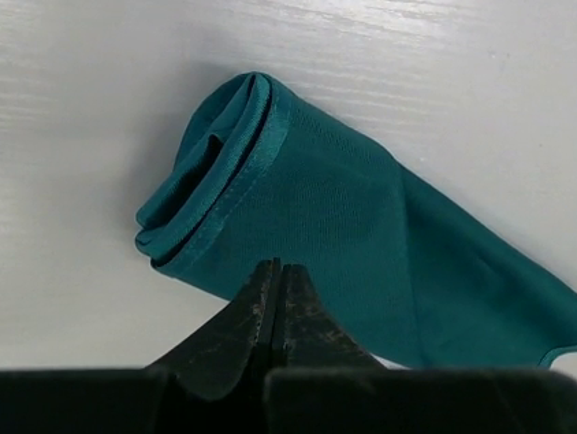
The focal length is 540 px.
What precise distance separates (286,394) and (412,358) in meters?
0.25

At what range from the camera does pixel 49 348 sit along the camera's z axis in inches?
8.35

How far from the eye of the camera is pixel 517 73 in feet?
0.76

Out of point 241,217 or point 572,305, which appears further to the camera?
point 572,305

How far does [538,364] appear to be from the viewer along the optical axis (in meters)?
0.30

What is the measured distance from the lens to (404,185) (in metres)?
0.22

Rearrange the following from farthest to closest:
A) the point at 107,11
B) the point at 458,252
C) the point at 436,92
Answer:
the point at 458,252 → the point at 436,92 → the point at 107,11

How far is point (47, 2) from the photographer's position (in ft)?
0.55

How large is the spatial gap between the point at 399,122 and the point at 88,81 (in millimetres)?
122

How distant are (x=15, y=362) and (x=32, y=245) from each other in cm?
5.1

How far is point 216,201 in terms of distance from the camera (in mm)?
181

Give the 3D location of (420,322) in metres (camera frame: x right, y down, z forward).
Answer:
(0.064, 0.051, 0.259)

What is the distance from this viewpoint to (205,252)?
0.628ft

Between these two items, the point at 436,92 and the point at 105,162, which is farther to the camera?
the point at 436,92

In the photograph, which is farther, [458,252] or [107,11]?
[458,252]

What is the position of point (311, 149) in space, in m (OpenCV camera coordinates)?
(0.008, -0.024, 0.191)

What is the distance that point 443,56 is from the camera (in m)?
0.22

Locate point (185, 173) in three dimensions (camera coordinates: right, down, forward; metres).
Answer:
(-0.035, -0.015, 0.181)

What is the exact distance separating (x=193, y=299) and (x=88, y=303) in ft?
0.14

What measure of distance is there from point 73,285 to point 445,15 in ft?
0.59

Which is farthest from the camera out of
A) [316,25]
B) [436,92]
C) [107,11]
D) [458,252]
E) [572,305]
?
[572,305]

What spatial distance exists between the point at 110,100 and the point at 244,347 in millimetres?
126

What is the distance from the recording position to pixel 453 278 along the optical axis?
0.26 m
